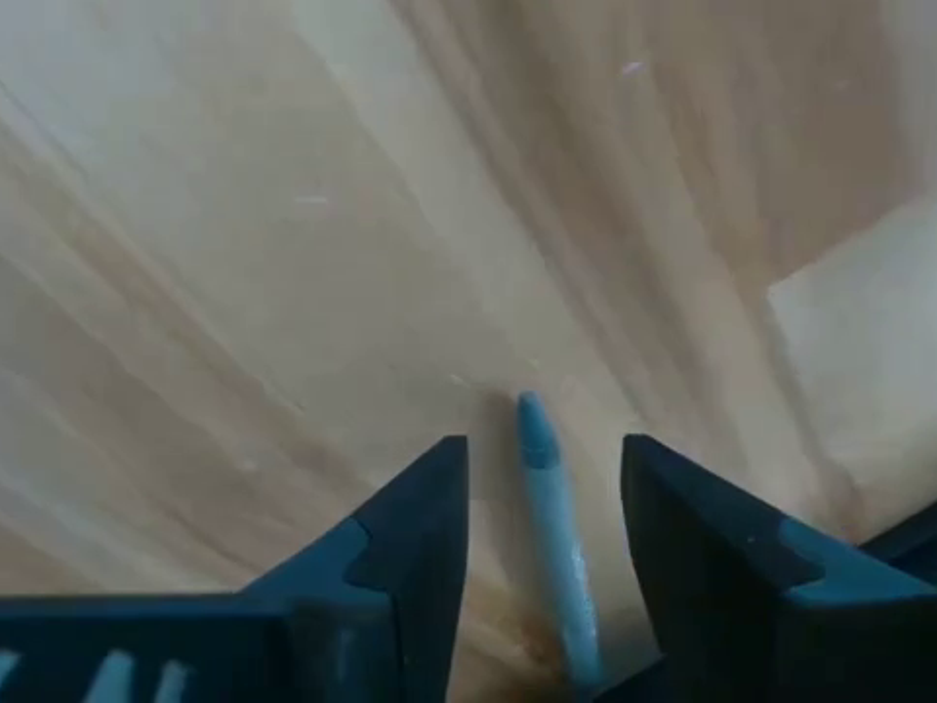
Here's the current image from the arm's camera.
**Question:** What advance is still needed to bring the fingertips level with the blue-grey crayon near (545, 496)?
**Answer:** 1.6 cm

